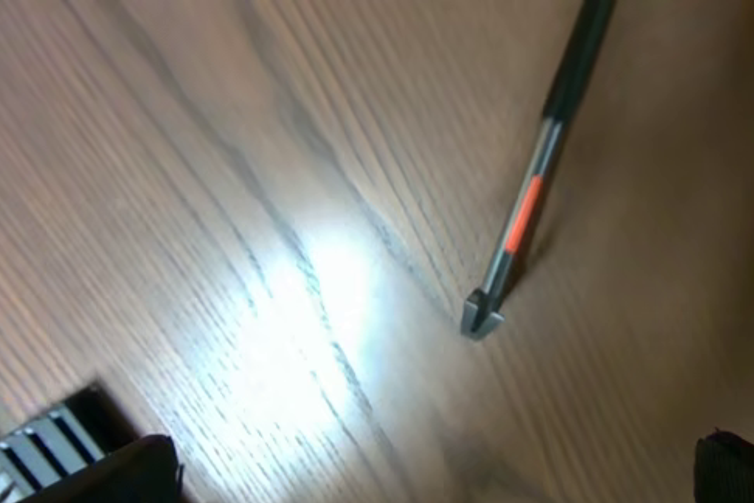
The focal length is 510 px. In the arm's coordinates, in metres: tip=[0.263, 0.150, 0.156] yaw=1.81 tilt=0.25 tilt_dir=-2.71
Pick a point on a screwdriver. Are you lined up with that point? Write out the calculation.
Screwdriver: at (483, 319)
Spot straight below the gripper: (462, 276)
Gap right in the image: about 0.010 m
Gap up in the image: about -0.017 m
Image right, in the arm's axes = (cos(yaw), sin(yaw)) = (cos(1.81), sin(1.81)) = (-0.237, 0.972)
Image up, in the arm's axes = (-sin(yaw), cos(yaw)) = (-0.972, -0.237)
Move = gap right * image right + gap up * image up = 0.010 * (-0.237, 0.972) + (-0.017) * (-0.972, -0.237) = (0.014, 0.014) m
New position = tip + move = (0.263, 0.150) + (0.014, 0.014) = (0.277, 0.164) m
Length of the move = sqrt(0.014^2 + 0.014^2) = 0.01980 m
Lined up (within 0.02 m)? 0.01980 < 0.02, so yes
